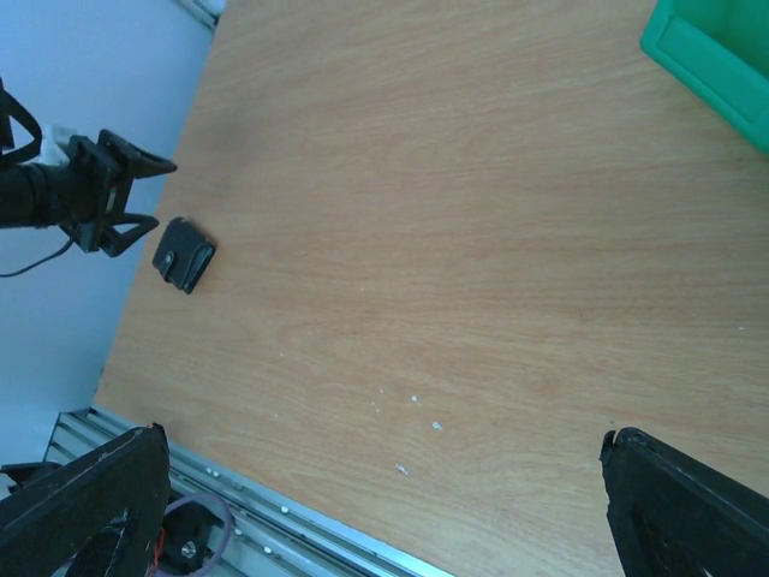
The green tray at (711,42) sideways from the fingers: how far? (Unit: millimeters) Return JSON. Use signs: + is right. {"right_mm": 195}
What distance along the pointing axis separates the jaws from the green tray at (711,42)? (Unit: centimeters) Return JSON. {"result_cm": 24.5}
